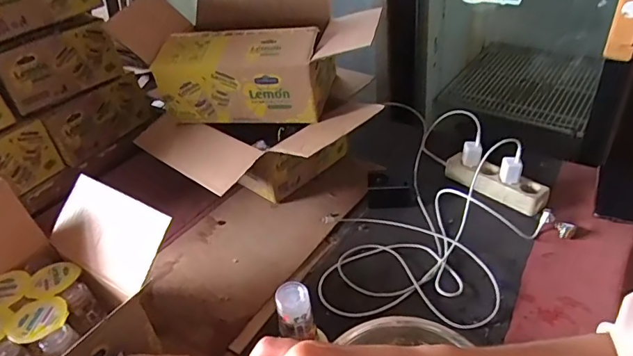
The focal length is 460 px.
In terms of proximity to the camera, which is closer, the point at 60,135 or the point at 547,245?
the point at 547,245

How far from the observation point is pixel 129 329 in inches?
25.72

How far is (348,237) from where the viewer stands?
875 millimetres

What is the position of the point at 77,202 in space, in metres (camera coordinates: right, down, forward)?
(-0.381, 0.039, 0.739)

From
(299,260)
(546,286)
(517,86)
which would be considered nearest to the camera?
(546,286)

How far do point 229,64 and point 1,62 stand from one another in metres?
0.459

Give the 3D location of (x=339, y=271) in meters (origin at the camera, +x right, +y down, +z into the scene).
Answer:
(0.039, 0.159, 0.789)

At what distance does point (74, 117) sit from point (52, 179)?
14.7cm

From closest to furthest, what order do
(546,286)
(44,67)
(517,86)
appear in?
(546,286)
(44,67)
(517,86)

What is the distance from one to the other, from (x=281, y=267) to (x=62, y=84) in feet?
2.065

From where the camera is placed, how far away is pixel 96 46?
1.018m

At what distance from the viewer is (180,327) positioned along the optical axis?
0.734m

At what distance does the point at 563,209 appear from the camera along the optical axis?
87.3cm

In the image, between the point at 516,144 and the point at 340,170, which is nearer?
the point at 516,144

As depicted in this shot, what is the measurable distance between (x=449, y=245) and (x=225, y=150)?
460mm

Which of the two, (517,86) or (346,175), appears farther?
(517,86)

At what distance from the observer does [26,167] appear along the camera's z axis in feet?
3.189

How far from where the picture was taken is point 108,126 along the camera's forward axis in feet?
3.616

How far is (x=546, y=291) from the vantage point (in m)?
0.726

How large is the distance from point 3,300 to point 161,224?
0.253m

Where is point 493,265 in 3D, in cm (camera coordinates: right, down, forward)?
(29.7, 14.8, 77.6)

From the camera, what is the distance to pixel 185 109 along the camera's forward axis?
963mm

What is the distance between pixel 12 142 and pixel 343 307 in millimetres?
758
